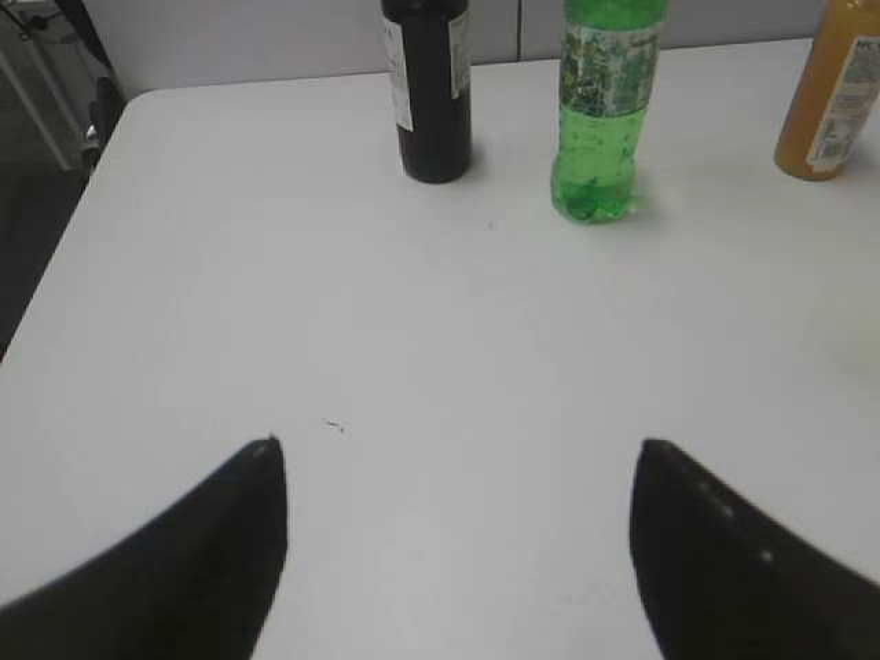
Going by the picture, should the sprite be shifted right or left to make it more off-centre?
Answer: right
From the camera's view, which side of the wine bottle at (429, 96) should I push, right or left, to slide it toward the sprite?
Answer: left
